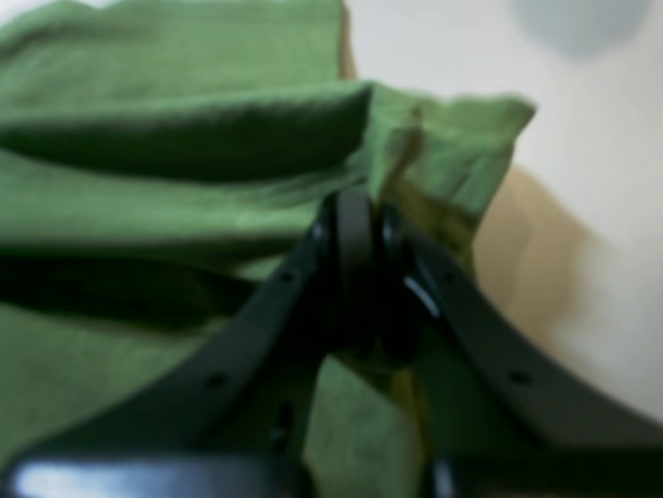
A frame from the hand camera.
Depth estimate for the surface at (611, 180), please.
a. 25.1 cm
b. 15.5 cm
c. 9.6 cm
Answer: b
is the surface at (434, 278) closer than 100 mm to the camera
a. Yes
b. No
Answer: a
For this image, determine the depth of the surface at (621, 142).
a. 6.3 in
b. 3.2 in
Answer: a
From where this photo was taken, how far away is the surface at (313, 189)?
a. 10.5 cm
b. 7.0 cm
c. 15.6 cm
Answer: c
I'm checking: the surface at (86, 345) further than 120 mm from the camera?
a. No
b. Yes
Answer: b
